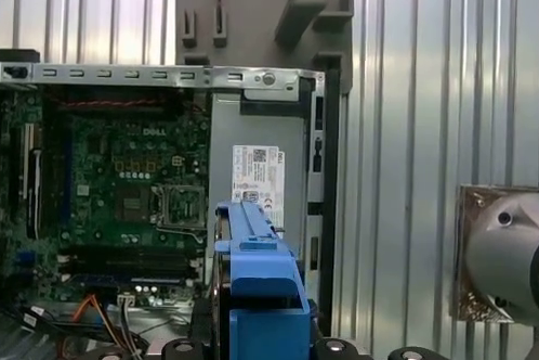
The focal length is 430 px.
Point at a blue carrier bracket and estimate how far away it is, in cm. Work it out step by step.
Location: (271, 310)
Endpoints: (232, 307), (306, 300)
Size in pixels = sqrt((306 - 232)^2 + (307 - 300)^2) = 74 px
Actual size ≈ 2.1 cm
Distance = focal length * actual size / size in pixels = 430 * 2.1 / 74 = 12.2 cm
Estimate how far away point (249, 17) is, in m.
0.505
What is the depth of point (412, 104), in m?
0.510
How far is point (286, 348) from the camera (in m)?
0.114
